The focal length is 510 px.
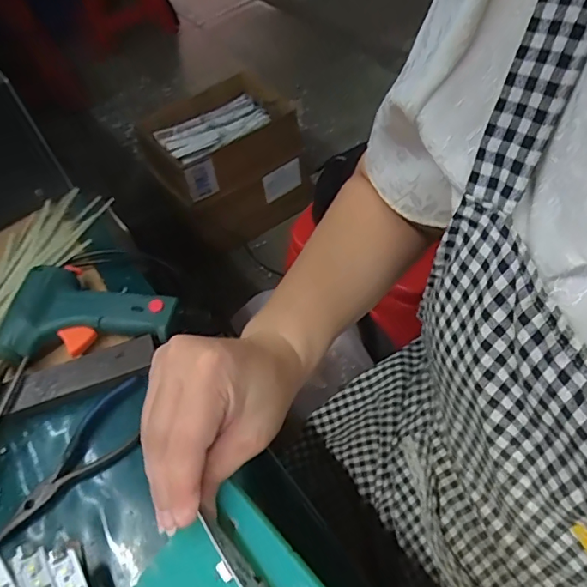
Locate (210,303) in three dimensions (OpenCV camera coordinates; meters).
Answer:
(-0.232, 0.028, 1.428)

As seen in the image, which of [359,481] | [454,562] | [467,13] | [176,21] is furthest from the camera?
[176,21]

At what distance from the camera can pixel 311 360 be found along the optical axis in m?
0.33

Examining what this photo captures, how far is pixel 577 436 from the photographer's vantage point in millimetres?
205

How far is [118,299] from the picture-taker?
435mm

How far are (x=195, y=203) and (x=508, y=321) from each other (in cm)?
107.8

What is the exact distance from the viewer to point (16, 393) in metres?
0.41

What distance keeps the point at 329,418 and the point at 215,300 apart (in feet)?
3.04

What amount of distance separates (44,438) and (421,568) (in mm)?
334

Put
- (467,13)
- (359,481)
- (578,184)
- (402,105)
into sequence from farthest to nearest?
(359,481) > (402,105) > (467,13) > (578,184)

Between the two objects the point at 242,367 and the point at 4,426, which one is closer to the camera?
the point at 242,367

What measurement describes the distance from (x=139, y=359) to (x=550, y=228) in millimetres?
316

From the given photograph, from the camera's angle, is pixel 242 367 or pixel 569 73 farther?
pixel 242 367

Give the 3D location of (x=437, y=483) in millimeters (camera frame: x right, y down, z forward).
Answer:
(114, 151, 403)

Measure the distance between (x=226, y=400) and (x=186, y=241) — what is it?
1.06 metres

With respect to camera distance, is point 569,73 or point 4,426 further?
point 4,426

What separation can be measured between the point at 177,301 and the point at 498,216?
0.917ft

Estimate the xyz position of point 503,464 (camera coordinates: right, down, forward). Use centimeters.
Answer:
(10.8, 8.8, 26.1)

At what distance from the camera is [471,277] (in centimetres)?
25.8

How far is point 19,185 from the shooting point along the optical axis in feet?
1.70

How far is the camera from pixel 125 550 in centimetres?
35.4

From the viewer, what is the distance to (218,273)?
4.609 ft

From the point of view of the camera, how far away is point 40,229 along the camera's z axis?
523 millimetres
